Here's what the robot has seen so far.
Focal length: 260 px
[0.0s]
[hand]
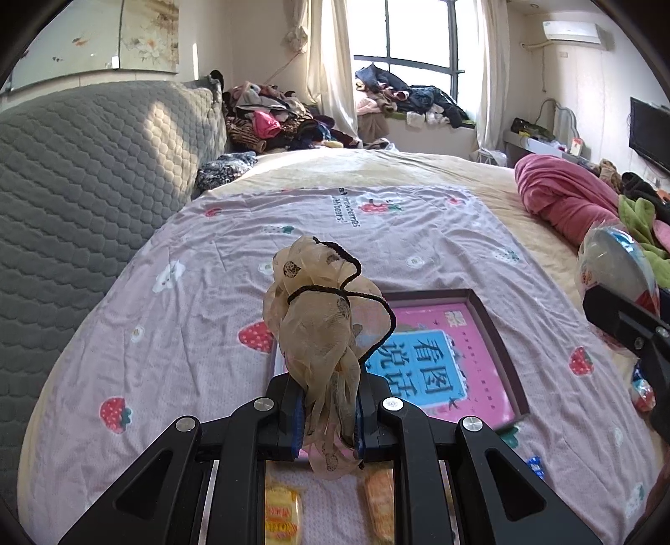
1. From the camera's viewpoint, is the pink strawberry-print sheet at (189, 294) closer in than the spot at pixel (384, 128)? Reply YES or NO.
YES
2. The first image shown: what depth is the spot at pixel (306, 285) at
10.1 cm
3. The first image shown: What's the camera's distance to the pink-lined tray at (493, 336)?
31.3 cm
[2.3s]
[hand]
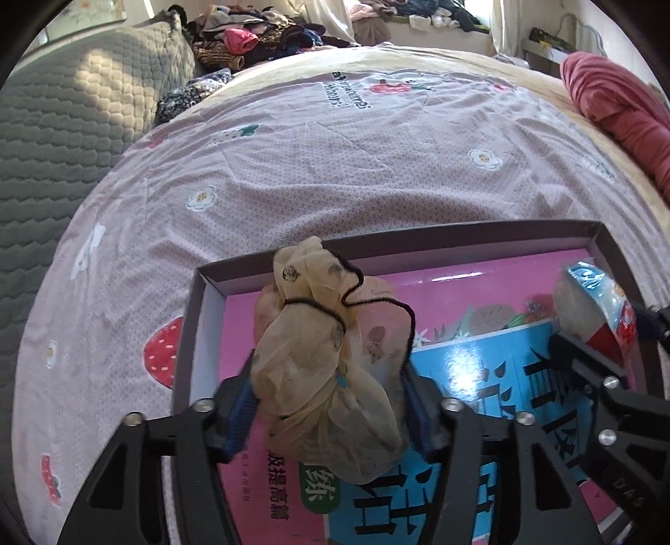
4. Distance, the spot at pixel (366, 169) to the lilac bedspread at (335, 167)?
2.7 cm
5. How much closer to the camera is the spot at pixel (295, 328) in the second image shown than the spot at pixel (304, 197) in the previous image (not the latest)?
62.7 cm
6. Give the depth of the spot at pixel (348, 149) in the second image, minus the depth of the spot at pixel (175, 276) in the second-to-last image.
-23.7 cm
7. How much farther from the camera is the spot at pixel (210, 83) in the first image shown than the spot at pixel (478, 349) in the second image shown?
98.0 cm
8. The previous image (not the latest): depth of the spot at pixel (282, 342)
9.1 cm
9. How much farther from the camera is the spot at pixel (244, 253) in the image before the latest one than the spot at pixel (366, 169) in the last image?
30.2 cm
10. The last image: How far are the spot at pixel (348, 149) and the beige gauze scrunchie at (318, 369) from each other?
20.5 cm
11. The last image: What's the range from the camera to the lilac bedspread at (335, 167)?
20.6 cm
